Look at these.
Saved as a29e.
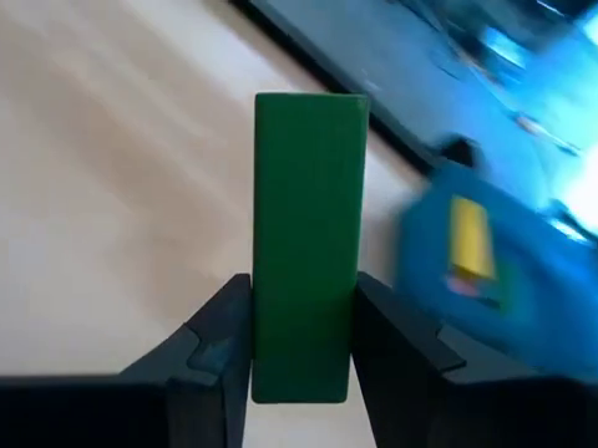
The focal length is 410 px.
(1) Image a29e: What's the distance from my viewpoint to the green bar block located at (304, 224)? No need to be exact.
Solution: 9 centimetres
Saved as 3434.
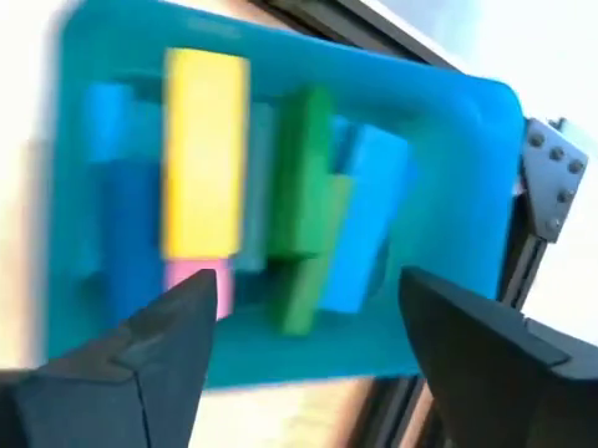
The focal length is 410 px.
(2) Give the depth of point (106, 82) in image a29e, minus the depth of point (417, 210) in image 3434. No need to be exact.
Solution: 7 centimetres
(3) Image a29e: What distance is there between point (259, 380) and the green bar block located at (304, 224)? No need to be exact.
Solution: 4 centimetres
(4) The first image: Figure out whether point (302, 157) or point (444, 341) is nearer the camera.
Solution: point (444, 341)
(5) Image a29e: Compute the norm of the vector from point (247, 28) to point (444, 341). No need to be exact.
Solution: 40 centimetres
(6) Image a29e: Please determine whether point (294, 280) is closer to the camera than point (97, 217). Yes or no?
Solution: yes
